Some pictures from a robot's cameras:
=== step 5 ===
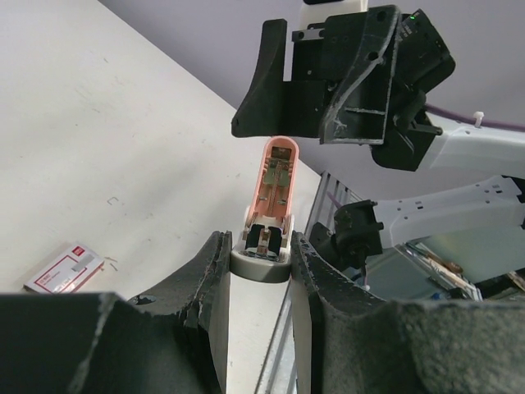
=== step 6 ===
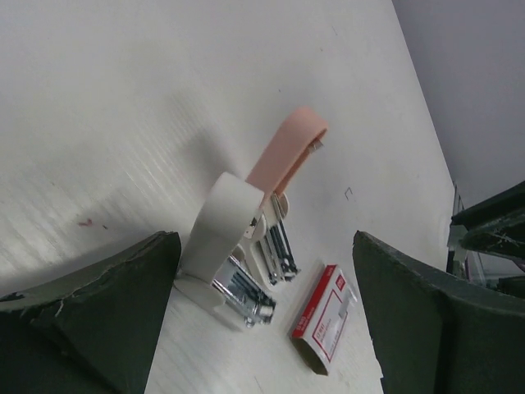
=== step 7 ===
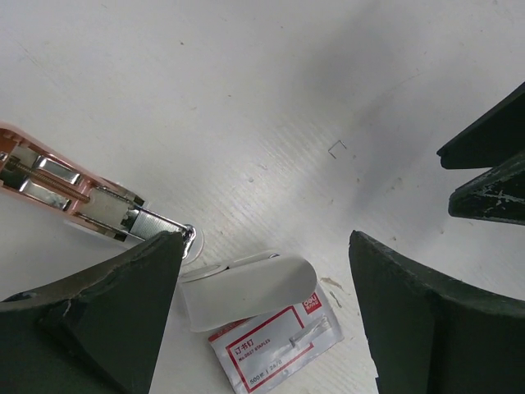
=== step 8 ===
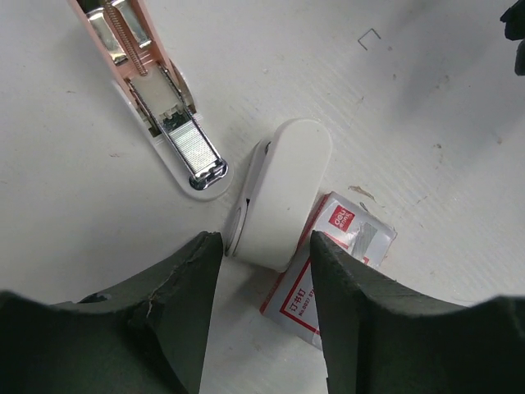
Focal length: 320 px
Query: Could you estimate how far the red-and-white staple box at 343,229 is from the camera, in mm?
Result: 155 mm.
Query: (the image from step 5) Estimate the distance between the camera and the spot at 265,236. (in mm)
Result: 137 mm.
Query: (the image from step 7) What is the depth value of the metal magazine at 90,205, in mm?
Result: 146 mm.
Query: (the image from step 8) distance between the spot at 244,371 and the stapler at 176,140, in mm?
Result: 112 mm.
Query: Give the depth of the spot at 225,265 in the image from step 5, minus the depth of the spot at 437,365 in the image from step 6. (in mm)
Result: 26 mm.
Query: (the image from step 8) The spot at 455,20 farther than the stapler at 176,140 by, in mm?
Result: 57 mm.
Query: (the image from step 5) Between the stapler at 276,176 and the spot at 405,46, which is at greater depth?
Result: The spot at 405,46.
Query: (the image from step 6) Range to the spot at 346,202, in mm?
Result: 298 mm.
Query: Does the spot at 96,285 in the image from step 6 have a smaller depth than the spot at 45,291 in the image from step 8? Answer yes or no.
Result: Yes.
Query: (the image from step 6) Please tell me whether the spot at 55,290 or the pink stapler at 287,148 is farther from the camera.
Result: The pink stapler at 287,148.
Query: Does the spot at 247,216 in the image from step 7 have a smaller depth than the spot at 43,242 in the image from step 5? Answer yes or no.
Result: Yes.
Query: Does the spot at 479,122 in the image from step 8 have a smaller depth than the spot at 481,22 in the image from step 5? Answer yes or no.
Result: Yes.
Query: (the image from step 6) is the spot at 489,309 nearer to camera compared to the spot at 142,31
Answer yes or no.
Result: Yes.
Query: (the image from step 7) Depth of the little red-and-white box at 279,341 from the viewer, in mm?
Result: 172 mm.
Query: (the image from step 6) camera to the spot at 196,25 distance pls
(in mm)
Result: 190 mm.
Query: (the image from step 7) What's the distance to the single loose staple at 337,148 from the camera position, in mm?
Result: 217 mm.
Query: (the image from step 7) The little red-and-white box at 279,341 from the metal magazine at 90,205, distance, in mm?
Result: 117 mm.
